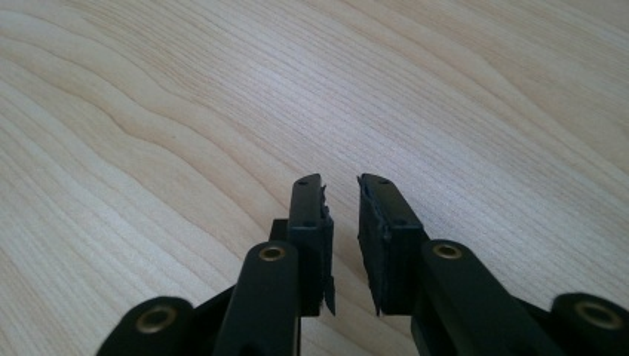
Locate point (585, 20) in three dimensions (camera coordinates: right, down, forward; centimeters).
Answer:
(12.8, -7.4, 15.1)

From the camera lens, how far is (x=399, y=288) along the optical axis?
7.5 centimetres

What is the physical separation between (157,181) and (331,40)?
0.345ft

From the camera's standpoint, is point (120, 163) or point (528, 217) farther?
point (120, 163)

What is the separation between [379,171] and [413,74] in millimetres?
51

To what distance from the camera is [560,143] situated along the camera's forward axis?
0.437ft

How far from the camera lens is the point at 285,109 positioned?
0.15 meters

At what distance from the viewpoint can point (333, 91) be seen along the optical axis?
149 mm

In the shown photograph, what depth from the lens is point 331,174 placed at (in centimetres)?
13.6

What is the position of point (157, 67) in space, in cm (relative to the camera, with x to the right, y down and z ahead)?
(-7.9, -5.6, 16.2)

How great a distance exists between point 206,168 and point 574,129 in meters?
0.16

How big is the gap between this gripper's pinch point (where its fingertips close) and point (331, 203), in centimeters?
2.0

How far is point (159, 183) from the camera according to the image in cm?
14.1

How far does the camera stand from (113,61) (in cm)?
16.5

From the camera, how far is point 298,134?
143mm

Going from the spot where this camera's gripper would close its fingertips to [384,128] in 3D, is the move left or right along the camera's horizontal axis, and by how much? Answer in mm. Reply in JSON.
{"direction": "right", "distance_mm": 22}

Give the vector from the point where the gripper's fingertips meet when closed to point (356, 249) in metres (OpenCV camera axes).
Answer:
(0.008, 0.022, 0.013)

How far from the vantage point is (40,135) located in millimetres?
154

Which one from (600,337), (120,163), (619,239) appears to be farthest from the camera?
(120,163)

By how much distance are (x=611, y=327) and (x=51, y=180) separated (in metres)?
0.19

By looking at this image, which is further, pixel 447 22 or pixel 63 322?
pixel 447 22

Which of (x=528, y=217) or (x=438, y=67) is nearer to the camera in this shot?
(x=528, y=217)

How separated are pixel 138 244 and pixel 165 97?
0.230 feet

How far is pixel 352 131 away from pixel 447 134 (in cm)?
4.1

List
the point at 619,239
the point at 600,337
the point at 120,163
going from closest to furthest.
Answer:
the point at 600,337
the point at 619,239
the point at 120,163

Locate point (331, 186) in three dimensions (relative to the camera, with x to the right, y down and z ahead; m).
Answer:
(0.007, 0.004, 0.135)

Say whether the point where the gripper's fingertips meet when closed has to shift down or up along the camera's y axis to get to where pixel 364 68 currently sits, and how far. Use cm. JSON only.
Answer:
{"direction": "up", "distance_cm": 5.8}
